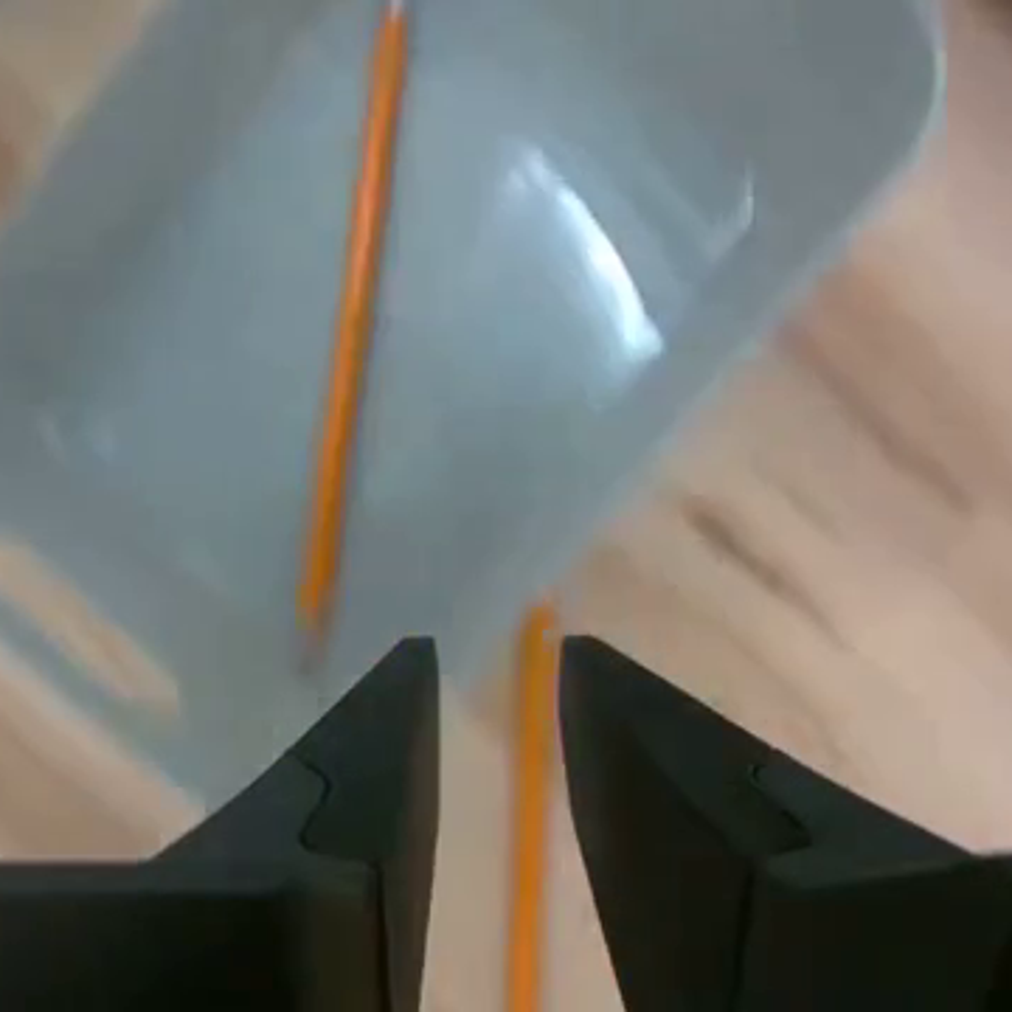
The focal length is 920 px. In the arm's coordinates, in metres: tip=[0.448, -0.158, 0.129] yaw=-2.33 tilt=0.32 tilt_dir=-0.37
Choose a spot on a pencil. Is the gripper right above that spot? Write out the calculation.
Pencil: at (355, 321)
Spot straight below the gripper: (517, 547)
Gap right in the image ≈ -0.043 m
Gap up in the image ≈ 0.060 m
Image right, in the arm's axes = (cos(yaw), sin(yaw)) = (cos(-2.33), sin(-2.33)) = (-0.688, -0.725)
Image up, in the arm's axes = (-sin(yaw), cos(yaw)) = (0.725, -0.688)
Move = gap right × image right + gap up × image up = -0.043 × (-0.688, -0.725) + 0.060 × (0.725, -0.688) = (0.073, -0.010) m
Target = tip + move = (0.448, -0.158) + (0.073, -0.010) = (0.521, -0.168) m
Length of the move = √(0.073² + (-0.010)²) = 0.074 m
Lined up (within 0.02 m)? 0.074 ≥ 0.02, so no
